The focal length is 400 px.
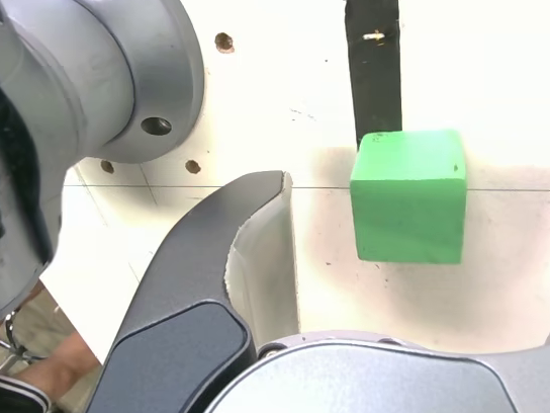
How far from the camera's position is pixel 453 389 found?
52 mm

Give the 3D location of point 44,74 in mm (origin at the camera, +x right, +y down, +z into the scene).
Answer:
(-75, -43, 130)

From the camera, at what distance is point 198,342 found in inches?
2.66

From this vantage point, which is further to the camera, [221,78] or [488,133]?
[221,78]

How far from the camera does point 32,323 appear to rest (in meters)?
2.057

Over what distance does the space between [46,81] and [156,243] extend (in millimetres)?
148

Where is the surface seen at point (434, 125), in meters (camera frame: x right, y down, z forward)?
(0.066, -0.034, 0.161)

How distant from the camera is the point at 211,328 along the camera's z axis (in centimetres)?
7.0

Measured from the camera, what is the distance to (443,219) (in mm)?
140

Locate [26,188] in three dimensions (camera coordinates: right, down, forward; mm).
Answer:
(-82, -6, 133)

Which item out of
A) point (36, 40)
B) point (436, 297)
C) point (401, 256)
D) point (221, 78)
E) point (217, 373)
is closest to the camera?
point (217, 373)

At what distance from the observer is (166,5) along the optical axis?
159mm

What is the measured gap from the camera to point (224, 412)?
55 millimetres

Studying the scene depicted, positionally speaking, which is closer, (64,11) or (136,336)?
(136,336)

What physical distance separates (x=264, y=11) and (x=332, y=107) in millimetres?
47

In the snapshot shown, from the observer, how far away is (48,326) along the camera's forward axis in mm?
2038

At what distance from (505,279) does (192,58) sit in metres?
0.183

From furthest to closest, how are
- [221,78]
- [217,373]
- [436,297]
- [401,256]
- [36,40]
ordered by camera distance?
[436,297] > [221,78] > [401,256] > [36,40] > [217,373]

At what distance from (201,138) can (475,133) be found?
12.7cm

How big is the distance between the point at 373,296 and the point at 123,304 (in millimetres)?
204

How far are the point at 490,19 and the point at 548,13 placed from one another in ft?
0.056

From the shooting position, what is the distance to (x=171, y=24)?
161 mm

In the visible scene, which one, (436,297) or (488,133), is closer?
(488,133)
